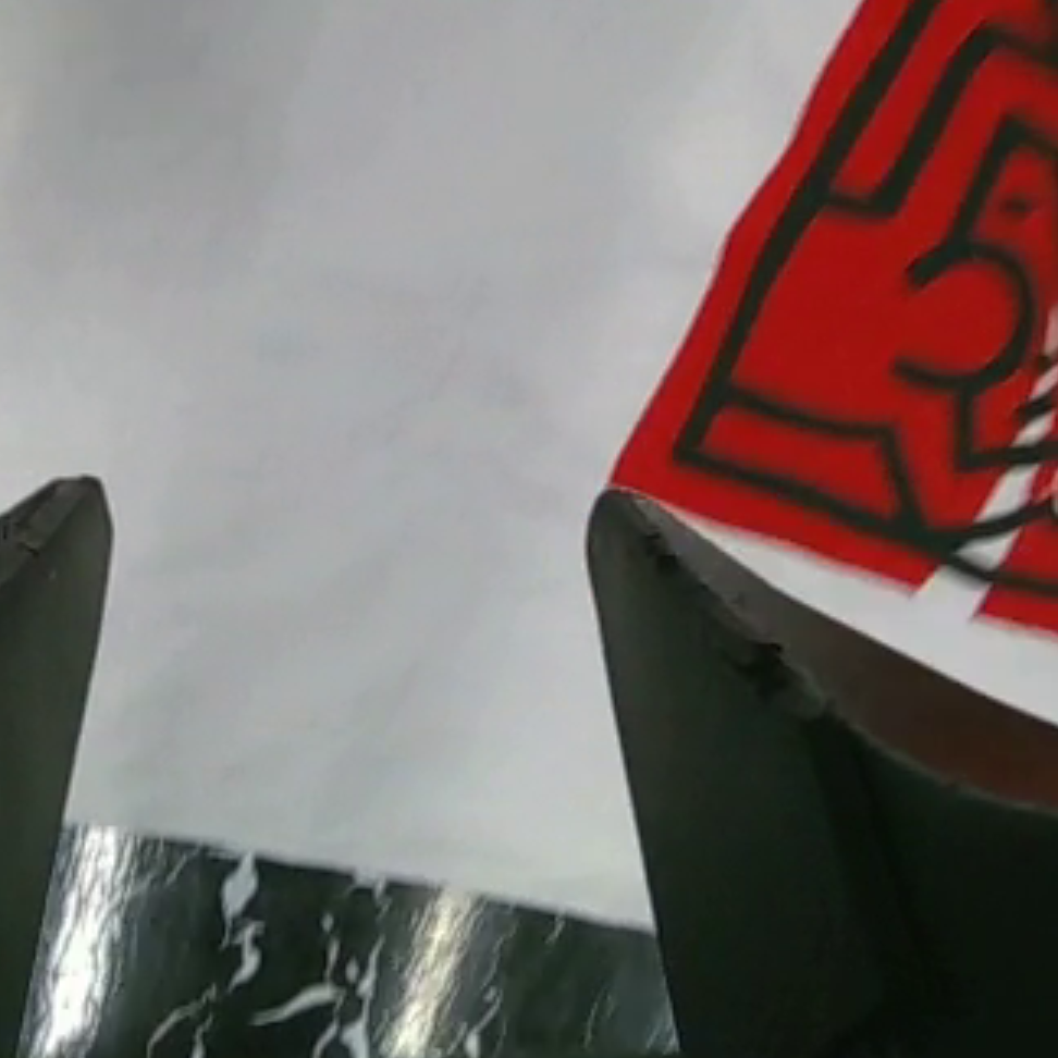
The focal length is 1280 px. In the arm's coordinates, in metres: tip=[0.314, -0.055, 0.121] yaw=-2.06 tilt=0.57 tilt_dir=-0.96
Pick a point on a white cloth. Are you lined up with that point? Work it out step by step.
White cloth: pixel (197, 115)
Where the gripper would land: (196, 259)
Error right in the picture ≈ 0.001 m
Error up in the picture ≈ 0.028 m
Picture right, in the arm's axes = (cos(yaw), sin(yaw)) = (cos(-2.06), sin(-2.06)) = (-0.470, -0.883)
Picture up, in the arm's axes = (-sin(yaw), cos(yaw)) = (0.883, -0.470)
Move = error right × picture right + error up × picture up = 0.001 × (-0.470, -0.883) + 0.028 × (0.883, -0.470) = (0.024, -0.014) m
Goal = tip + move = (0.314, -0.055) + (0.024, -0.014) = (0.338, -0.069) m
Length of the move = √(0.024² + (-0.014)²) = 0.028 m
Lined up (within 0.02 m)? 0.028 ≥ 0.02, so no
